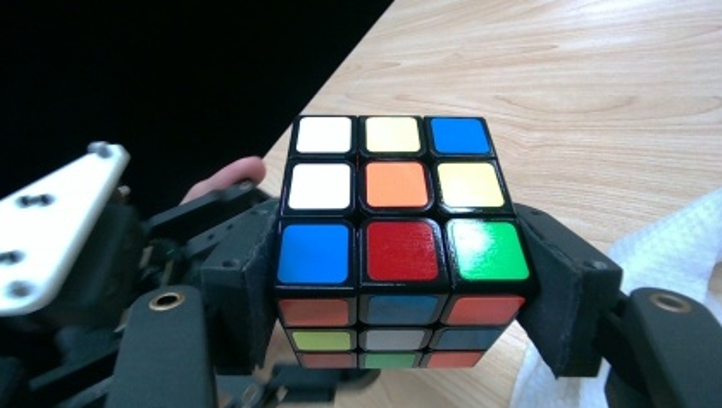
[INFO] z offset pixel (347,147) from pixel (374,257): 2.4 cm.
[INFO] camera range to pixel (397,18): 51.9 cm.
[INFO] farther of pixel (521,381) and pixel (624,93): Pixel (624,93).
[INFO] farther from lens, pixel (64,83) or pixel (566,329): Pixel (64,83).
